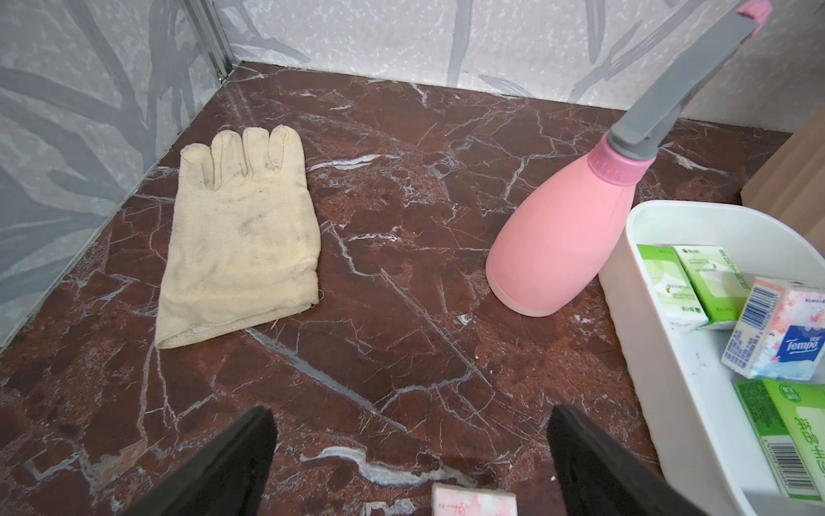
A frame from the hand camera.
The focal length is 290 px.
[request] Which gripper side, left or right, should face away from the pink spray bottle at 554,244 for a sideways push, as the camera sees it?
[reply] Left.
[request] If the pink spray bottle at 554,244 were turned to face the glove, would it be facing to the right or left in the photo?
[reply] Left.
[request] To lose sight of the glove as quickly as possible by panning, which way should the camera go, right or left?
[reply] Right.
[request] Suppose the box at 677,298 and a cup placed at the exact middle of the image trade positions. Which way does the cup travel, right or left?
[reply] Right.
[request] Going by the picture, should the box at 677,298 be shifted left or right to make it less off-centre?
[reply] Left.
